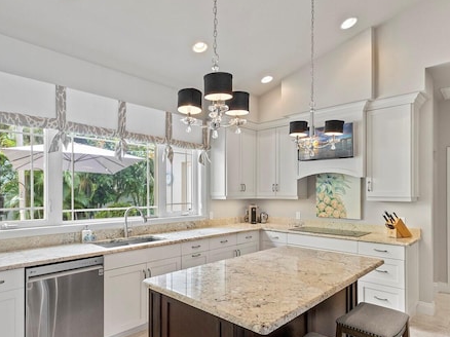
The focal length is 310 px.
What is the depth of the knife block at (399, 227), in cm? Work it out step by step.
Opposite edges: (388, 233), (411, 233)
Physical size ≈ 26.5 cm
Size in pixels = 411 - 388 = 23 px
Depth = focal length × physical size / size in pixels = 310 × 26.5 / 23 = 357.2 cm
